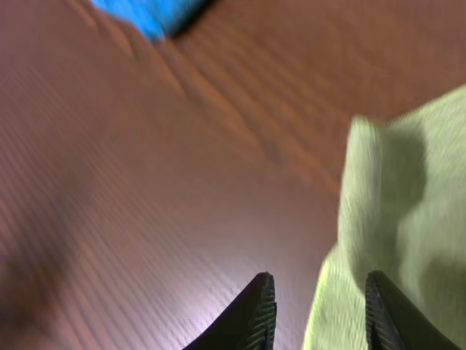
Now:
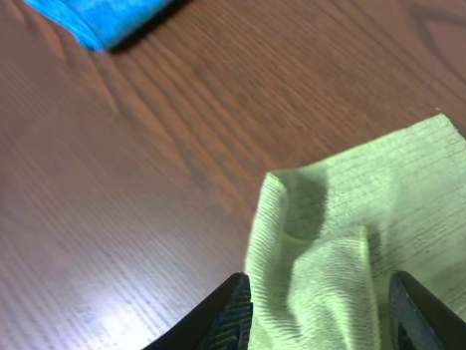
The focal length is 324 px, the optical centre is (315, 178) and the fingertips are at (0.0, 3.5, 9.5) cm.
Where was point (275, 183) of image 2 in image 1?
[363, 133]
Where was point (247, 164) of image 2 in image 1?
[323, 128]
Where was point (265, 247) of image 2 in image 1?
[360, 209]
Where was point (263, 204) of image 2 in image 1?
[353, 155]
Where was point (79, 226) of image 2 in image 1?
[158, 216]
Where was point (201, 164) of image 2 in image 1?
[272, 135]
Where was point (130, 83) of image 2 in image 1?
[193, 64]
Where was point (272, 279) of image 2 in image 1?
[374, 245]
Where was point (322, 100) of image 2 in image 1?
[400, 45]
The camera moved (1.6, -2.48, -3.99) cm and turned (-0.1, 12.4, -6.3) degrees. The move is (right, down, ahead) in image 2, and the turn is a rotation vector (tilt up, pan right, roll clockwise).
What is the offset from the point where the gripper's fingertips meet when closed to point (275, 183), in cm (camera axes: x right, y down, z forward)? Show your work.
In image 1: (363, 133)
Lens distortion: small
Without the rotation = (363, 133) rotated by (0.1, -12.4, 6.3) degrees = (297, 135)
Parallax in y = 135 - 183 = -48 px
Pixels from centre = 135 - 178 = -43 px
Depth = (focal length * move down - pixels from centre * move ahead) / parallax = (324 * (-2.48) - (-43) * (-3.99)) / (-48) = (-803.52 - 171.57) / (-48) = -975.09 / (-48) = 20.3 cm
Right of the camera = (x - centre x) * depth / focal length = (275 - 315) * 20.3 / 324 = -2.5 cm
Down from the camera = (y - centre y) * depth / focal length = (183 - 178) * 20.3 / 324 = 0.3 cm
Offset = (right, down, depth) - fingertips = (-2.5, 0.3, 20.3) - (0.0, 3.5, 9.5) = (-2.5, -3.2, 10.8) cm
Is that point where the fingertips would close? no
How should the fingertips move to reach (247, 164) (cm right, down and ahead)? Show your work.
In image 1: (323, 128)
Lens distortion: small
Without the rotation = (323, 128) rotated by (0.1, -12.4, 6.3) degrees = (258, 124)
Parallax in y = 124 - 164 = -40 px
Pixels from centre = 124 - 178 = -54 px
Depth = (focal length * move down - pixels from centre * move ahead) / parallax = (324 * (-2.48) - (-54) * (-3.99)) / (-40) = (-803.52 - 215.46) / (-40) = -1018.98 / (-40) = 25.5 cm
Right of the camera = (x - centre x) * depth / focal length = (247 - 315) * 25.5 / 324 = -5.4 cm
Down from the camera = (y - centre y) * depth / focal length = (164 - 178) * 25.5 / 324 = -1.1 cm
Offset = (right, down, depth) - fingertips = (-5.4, -1.1, 25.5) - (0.0, 3.5, 9.5) = (-5.4, -4.6, 16.0) cm
Is that point where the fingertips would close? no
